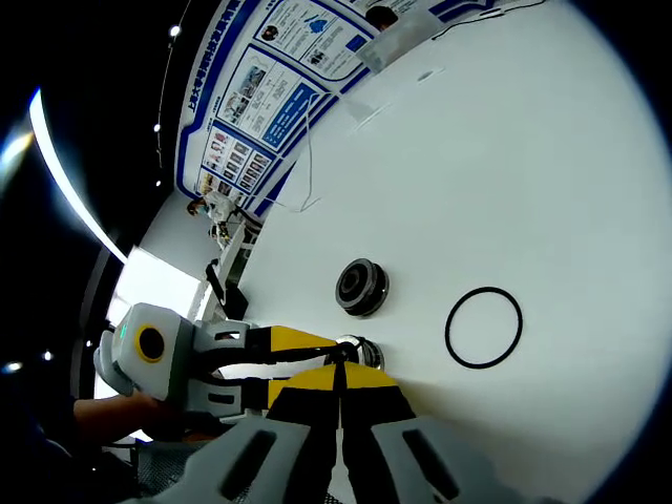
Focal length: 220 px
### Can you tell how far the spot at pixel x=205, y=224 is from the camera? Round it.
3.8 meters

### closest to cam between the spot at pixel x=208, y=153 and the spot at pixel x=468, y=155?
The spot at pixel x=468, y=155

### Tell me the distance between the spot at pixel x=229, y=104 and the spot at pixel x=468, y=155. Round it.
2.9 meters

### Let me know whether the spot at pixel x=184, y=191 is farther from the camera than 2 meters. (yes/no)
Yes

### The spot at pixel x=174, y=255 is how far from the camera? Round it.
3.4 meters

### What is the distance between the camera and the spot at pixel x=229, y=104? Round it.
2.0 meters

